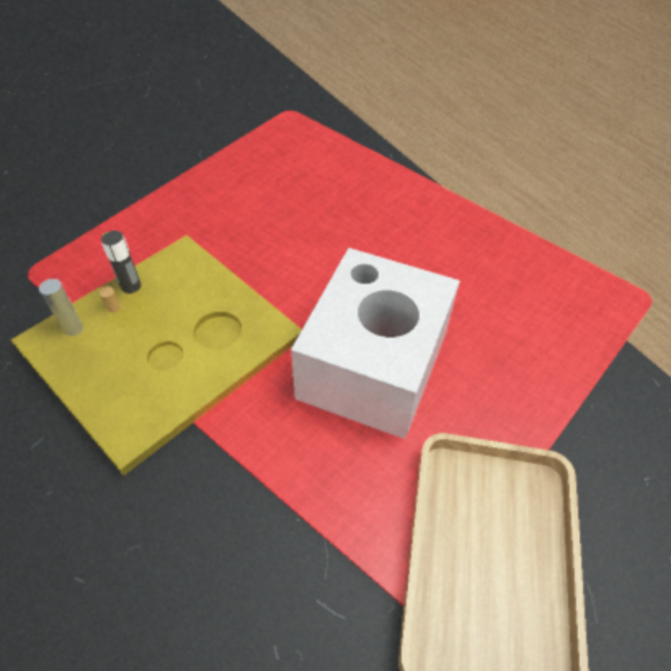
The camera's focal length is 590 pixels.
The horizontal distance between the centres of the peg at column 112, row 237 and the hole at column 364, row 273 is 19.2cm.
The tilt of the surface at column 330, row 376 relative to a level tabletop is 90°.
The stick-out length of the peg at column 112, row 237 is 5.4cm.
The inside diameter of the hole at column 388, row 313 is 4.3cm.
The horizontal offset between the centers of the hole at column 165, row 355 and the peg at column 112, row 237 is 8.1cm.
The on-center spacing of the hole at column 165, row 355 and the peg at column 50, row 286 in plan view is 8.0cm.
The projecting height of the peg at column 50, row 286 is 4.9cm.
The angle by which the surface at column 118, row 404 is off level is 0°.
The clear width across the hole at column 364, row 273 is 2.1cm.
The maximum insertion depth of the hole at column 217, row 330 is 0.7cm.
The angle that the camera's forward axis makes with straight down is 37°.
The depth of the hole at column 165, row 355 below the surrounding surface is 0.5cm.
